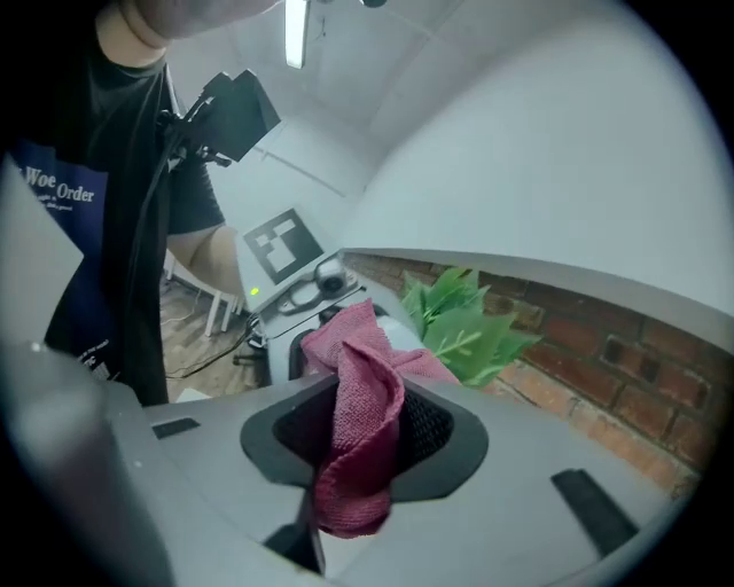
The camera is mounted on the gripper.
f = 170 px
Determine whether the cloth at <361, 435> or the point at <311, 204> is closer to the camera.
cloth at <361, 435>
Could you estimate how far the point at <275, 310> is from the camera, in inches? Digits only.
5.9
I'd like the distance from the camera to the point at <248, 157>. Report lengths in inches. Digits only.
70.4
Estimate depth: the point at <328, 147>. Report lengths in inches. Digits only.
79.7
Depth of the point at <485, 286> from the viewer, in inches? Digits only.
16.3
